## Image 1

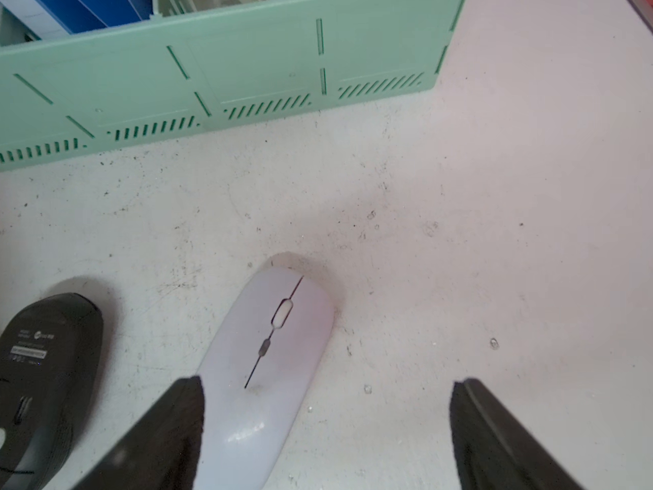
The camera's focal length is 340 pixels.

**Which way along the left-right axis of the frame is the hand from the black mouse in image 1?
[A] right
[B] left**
A

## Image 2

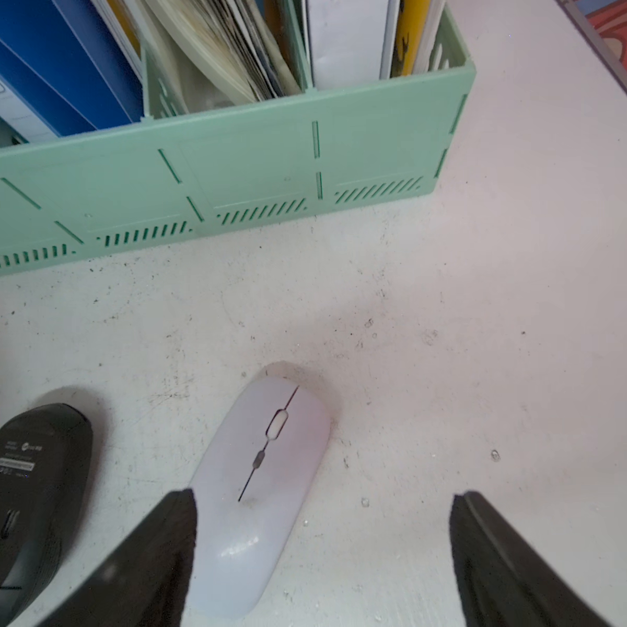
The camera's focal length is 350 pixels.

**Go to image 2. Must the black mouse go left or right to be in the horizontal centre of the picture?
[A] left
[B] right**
B

